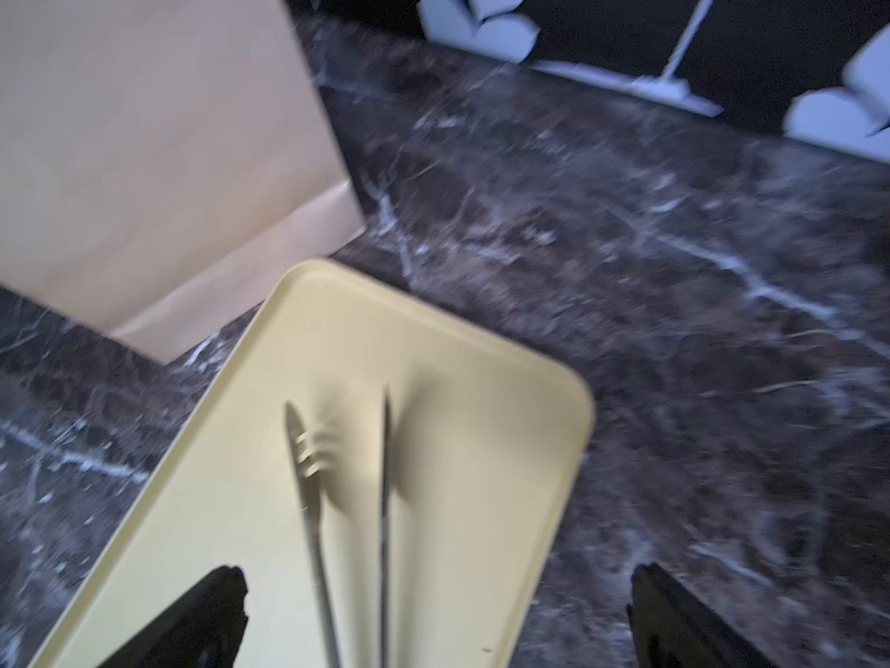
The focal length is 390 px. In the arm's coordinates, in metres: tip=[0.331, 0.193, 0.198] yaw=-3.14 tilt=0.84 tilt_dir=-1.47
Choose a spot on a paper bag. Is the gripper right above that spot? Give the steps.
Paper bag: pixel (109, 155)
Where the gripper would land: (461, 543)
Error right in the image ≈ -0.175 m
Error up in the image ≈ 0.177 m
Image right, in the arm's axes = (cos(yaw), sin(yaw)) = (cos(-3.14), sin(-3.14)) = (-1.000, -0.002)
Image up, in the arm's axes = (-sin(yaw), cos(yaw)) = (0.002, -1.000)
Move = error right * image right + error up * image up = -0.175 * (-1.000, -0.002) + 0.177 * (0.002, -1.000) = (0.175, -0.177) m
Target = tip + move = (0.331, 0.193) + (0.175, -0.177) = (0.506, 0.016) m
Length of the move = sqrt(0.175^2 + (-0.177)^2) = 0.249 m
Lined up (within 0.02 m)? 0.249 >= 0.02, so no
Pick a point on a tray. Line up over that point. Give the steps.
Tray: pixel (492, 410)
Where the gripper would land: (461, 543)
Error right in the image ≈ 0.024 m
Error up in the image ≈ 0.085 m
Image right, in the arm's axes = (cos(yaw), sin(yaw)) = (cos(-3.14), sin(-3.14)) = (-1.000, -0.002)
Image up, in the arm's axes = (-sin(yaw), cos(yaw)) = (0.002, -1.000)
Move = error right * image right + error up * image up = 0.024 * (-1.000, -0.002) + 0.085 * (0.002, -1.000) = (-0.024, -0.085) m
Target = tip + move = (0.331, 0.193) + (-0.024, -0.085) = (0.307, 0.108) m
Length of the move = sqrt((-0.024)^2 + (-0.085)^2) = 0.088 m
Lined up before moving (within 0.02 m)? 0.088 >= 0.02, so no
